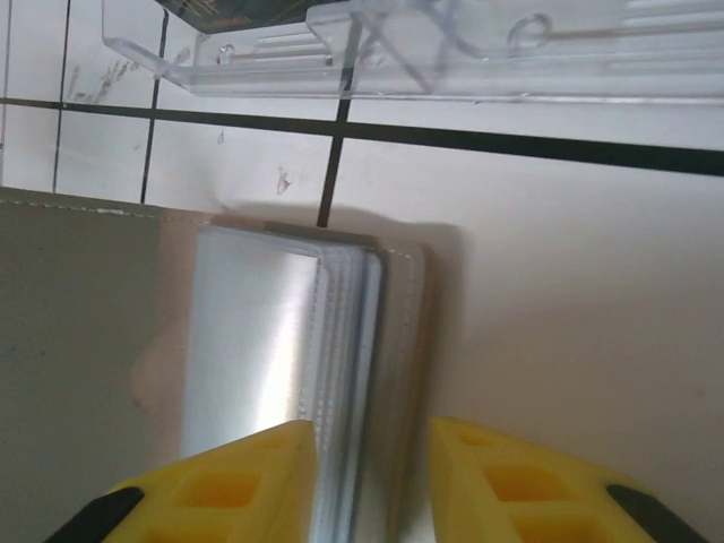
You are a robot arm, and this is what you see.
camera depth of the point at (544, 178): 84 millimetres.
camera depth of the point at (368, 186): 109 millimetres.
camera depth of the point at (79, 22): 215 millimetres.
